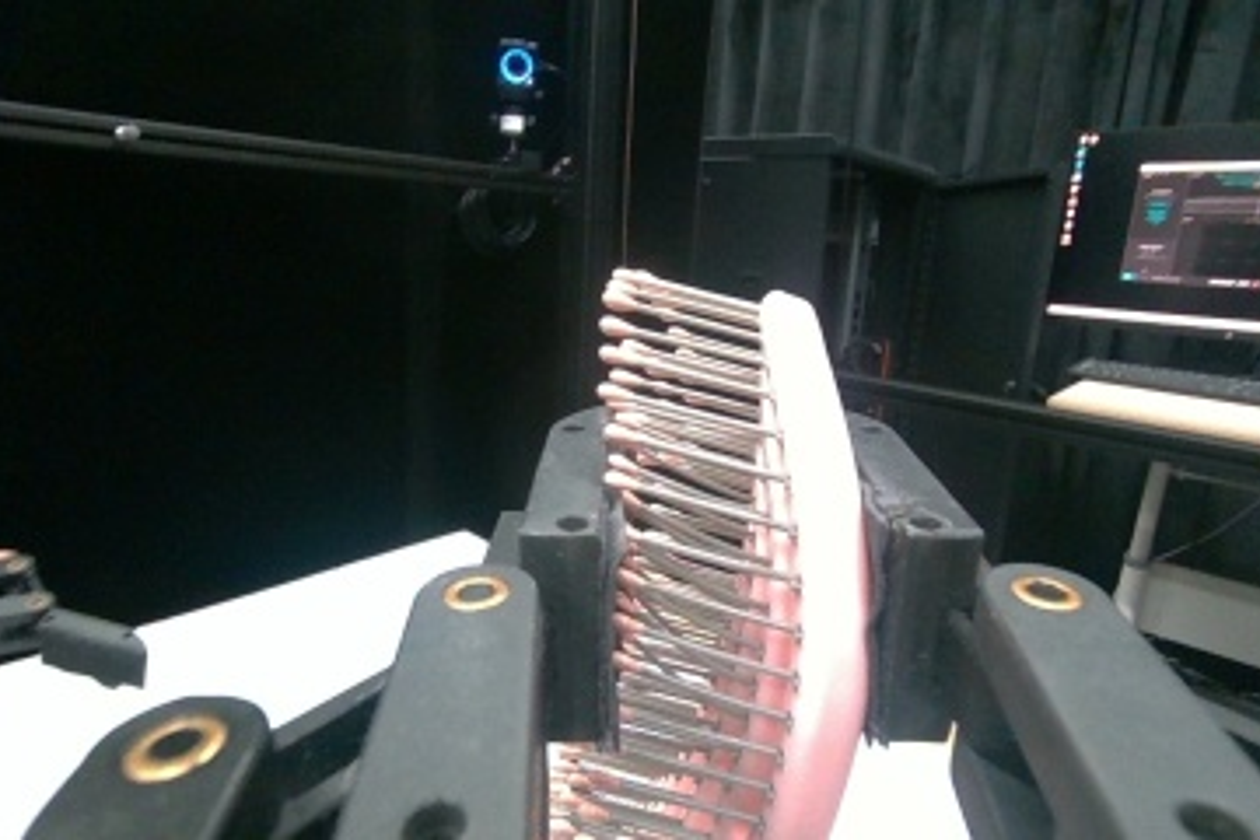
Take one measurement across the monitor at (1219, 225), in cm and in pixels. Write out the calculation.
Real size ≈ 34.8 cm
Endpoints: (1219, 127), (1219, 334)
Apparent size = 334 - 127 = 207 px
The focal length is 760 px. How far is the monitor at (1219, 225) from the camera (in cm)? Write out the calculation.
Distance = focal length × real size / apparent size = 760 × 34.8 / 207 = 127.8 cm
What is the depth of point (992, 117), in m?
1.91
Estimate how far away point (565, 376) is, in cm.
156.6
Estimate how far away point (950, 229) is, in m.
1.77
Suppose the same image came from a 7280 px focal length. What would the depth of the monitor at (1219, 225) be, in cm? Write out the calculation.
Distance = focal length × real size / apparent size = 7280 × 34.8 / 207 = 1223.9 cm
